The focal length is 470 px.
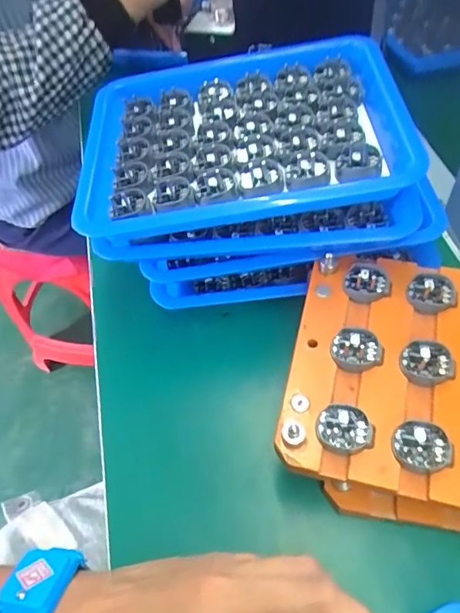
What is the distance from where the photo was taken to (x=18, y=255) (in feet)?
2.900

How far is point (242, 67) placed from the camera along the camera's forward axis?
14.09 inches

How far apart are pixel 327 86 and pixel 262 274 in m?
0.147

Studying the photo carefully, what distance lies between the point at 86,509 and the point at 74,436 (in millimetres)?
851

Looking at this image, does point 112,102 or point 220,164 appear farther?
point 112,102

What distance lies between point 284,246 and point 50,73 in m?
0.316

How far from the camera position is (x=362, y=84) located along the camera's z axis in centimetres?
34.9

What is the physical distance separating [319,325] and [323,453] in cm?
8.0

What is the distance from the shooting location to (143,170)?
1.070 ft

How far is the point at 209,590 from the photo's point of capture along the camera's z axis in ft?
0.696

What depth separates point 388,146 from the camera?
306 mm

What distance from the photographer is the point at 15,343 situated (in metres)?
1.313

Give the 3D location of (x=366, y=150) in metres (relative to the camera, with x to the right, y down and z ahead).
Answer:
(0.085, -0.097, 0.295)

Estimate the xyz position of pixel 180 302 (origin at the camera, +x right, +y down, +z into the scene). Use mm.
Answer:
(-37, -3, 354)

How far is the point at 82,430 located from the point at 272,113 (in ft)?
3.486

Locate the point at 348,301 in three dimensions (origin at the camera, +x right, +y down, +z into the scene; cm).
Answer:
(7.6, -0.3, 30.3)

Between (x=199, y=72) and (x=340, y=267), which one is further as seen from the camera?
(x=199, y=72)

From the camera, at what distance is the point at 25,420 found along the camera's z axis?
1.224 meters

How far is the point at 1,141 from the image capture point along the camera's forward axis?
0.491 metres

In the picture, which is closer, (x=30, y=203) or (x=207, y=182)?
(x=207, y=182)

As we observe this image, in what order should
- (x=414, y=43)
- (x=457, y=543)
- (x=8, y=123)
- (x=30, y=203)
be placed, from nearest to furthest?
(x=457, y=543) → (x=8, y=123) → (x=414, y=43) → (x=30, y=203)

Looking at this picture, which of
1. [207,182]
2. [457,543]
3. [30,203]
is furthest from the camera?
[30,203]

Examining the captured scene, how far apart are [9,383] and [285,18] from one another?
1.091m
